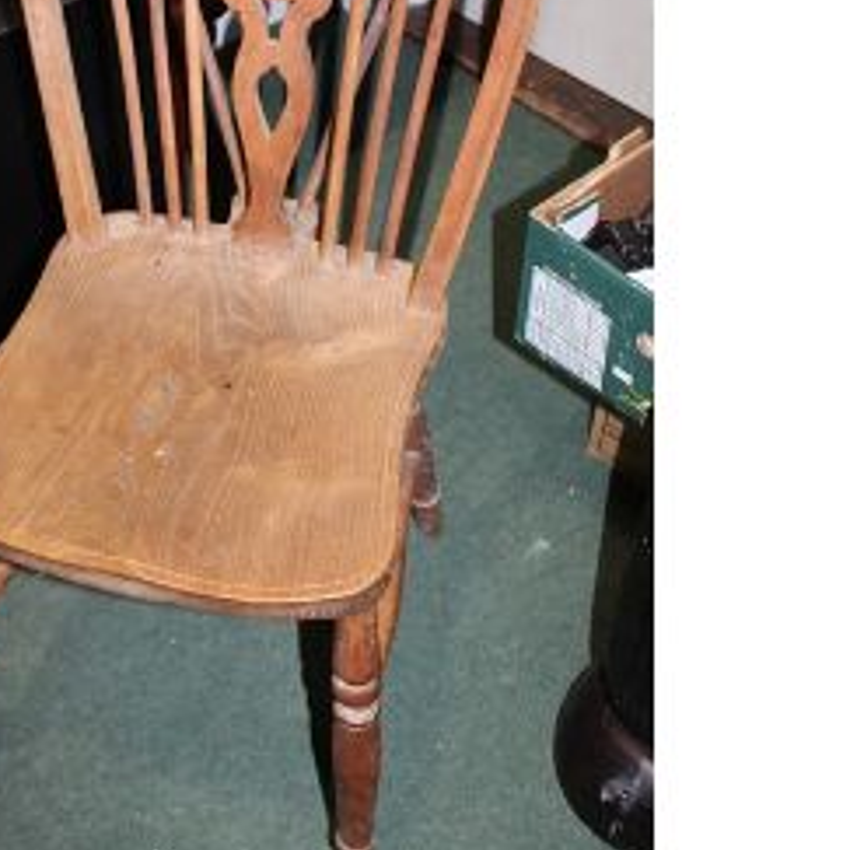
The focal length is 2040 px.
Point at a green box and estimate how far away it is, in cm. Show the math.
Position in the image: (592, 288)
Opposite edges: (603, 400), (613, 145)
Span in the image = sqrt((613 - 603)^2 + (400 - 145)^2) = 255 px
Real span ≈ 24.7 cm
Depth = focal length * real span / span in the image = 2040 * 24.7 / 255 = 197.6 cm
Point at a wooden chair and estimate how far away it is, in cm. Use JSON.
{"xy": [278, 292], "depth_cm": 172.5}
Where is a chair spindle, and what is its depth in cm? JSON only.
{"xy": [120, 19], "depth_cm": 168.2}
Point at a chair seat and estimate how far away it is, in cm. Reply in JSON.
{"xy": [190, 421], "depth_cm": 161.6}
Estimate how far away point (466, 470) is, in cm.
209.2
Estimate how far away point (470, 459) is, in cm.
210.3
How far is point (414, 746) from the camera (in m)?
1.849
